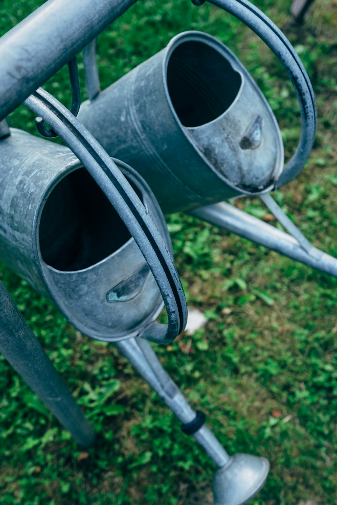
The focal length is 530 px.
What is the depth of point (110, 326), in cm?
72.2
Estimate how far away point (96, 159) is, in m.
0.582
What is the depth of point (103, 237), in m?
0.920
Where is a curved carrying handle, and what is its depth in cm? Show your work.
Position in the image: (123, 207)
Opposite edges: (40, 88), (185, 322)
Size in the image = sqrt((185 - 40)**2 + (322 - 88)**2) = 275 px
Actual size ~ 30.3 cm
Depth = focal length * actual size / size in the image = 530 * 30.3 / 275 = 58.4 cm
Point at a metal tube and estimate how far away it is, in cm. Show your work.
Position in the image: (170, 394)
Opposite edges: (127, 340), (225, 463)
Size in the image = sqrt((225 - 127)**2 + (463 - 340)**2) = 157 px
Actual size ~ 25.7 cm
Depth = focal length * actual size / size in the image = 530 * 25.7 / 157 = 86.8 cm
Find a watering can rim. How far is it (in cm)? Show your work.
Position in the image: (47, 267)
Opposite edges: (67, 148), (105, 340)
Size in the image = sqrt((105 - 67)**2 + (340 - 148)**2) = 196 px
Actual size ~ 24.8 cm
Depth = focal length * actual size / size in the image = 530 * 24.8 / 196 = 67.1 cm
